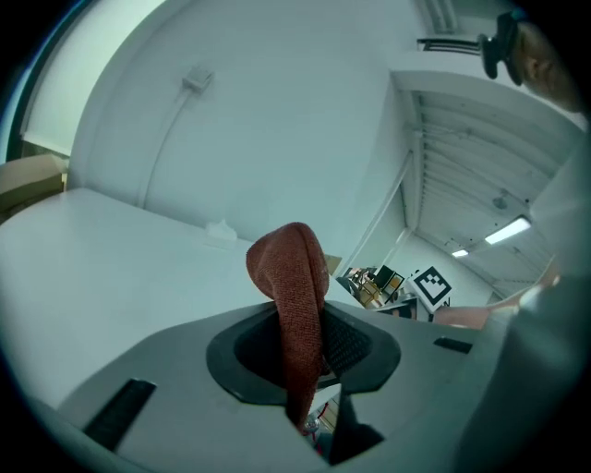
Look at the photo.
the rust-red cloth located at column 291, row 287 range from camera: 8.1 cm
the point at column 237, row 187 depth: 56.1 cm
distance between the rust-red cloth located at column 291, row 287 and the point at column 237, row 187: 59.5 cm
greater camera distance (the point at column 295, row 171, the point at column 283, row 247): The point at column 295, row 171
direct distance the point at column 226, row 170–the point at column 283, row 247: 56.1 cm
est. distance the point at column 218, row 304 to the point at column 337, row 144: 93.1 cm
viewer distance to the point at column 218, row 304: 25.3 cm
